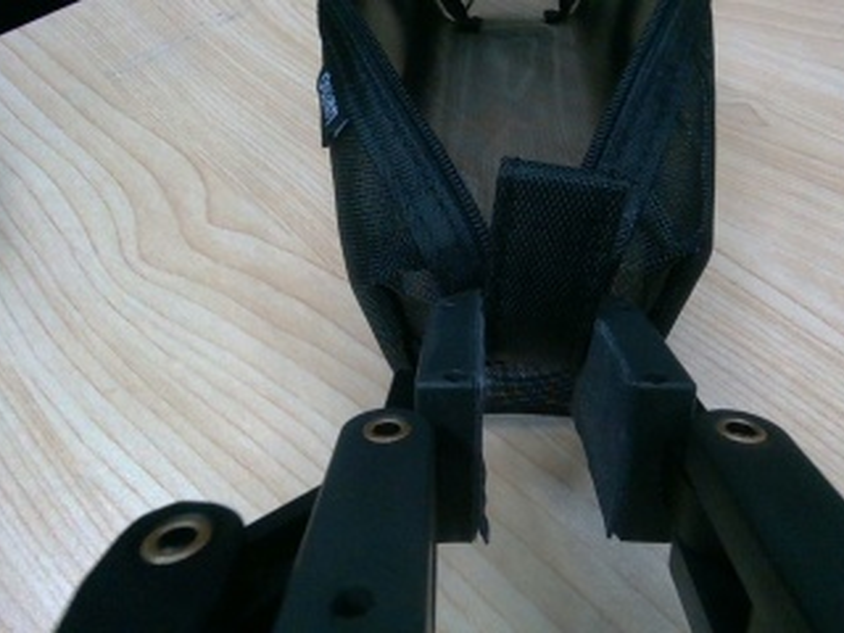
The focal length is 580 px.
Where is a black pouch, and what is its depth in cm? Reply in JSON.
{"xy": [563, 228], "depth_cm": 8.2}
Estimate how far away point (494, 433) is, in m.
0.147
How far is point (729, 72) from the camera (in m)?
0.230
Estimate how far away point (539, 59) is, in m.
0.229
